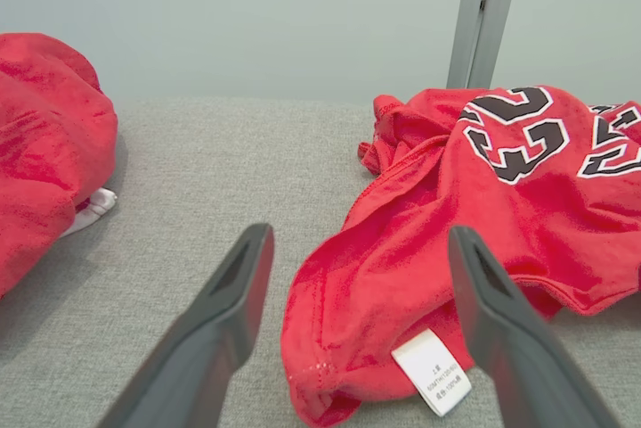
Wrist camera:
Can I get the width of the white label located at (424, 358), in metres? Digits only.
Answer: 0.032
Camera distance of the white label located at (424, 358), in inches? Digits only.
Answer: 7.5
